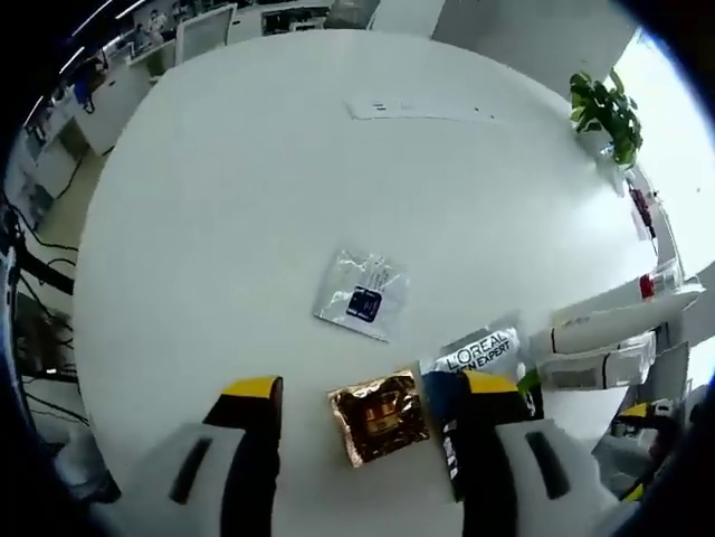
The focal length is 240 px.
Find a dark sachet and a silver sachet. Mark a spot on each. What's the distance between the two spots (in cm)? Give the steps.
Dark sachet: pixel (480, 356), depth ≈ 17.0 cm
Silver sachet: pixel (359, 294), depth ≈ 17.8 cm
Difference in the image plane ≈ 11.5 cm
Depth difference = 17.8 - 17.0 = 0.8 cm
Straight-line distance = sqrt(difference in the image plane^2 + depth difference^2) = sqrt(11.5^2 + 0.8^2) = 11.5 cm
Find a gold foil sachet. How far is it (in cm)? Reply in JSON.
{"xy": [378, 416], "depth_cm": 14.7}
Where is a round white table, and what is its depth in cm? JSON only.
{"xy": [223, 201], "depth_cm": 19.3}
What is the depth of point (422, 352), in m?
0.168
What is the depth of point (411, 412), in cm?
15.0
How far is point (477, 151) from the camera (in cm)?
26.6
